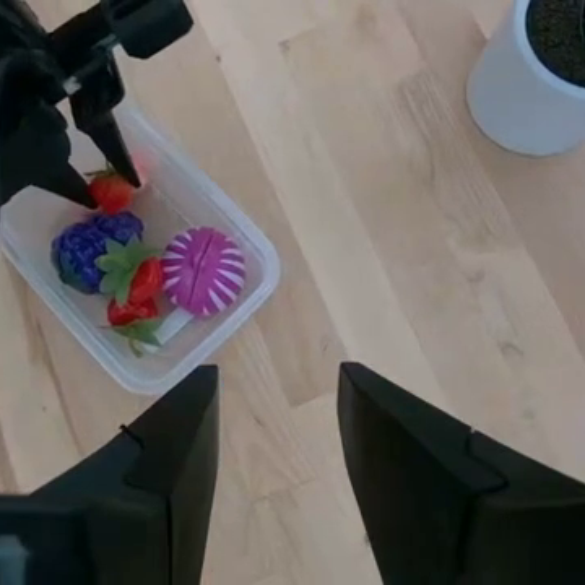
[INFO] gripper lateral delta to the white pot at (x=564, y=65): 18 centimetres to the right
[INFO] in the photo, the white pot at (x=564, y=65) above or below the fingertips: above
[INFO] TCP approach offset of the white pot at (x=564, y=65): 23 centimetres
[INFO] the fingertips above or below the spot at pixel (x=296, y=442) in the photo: above
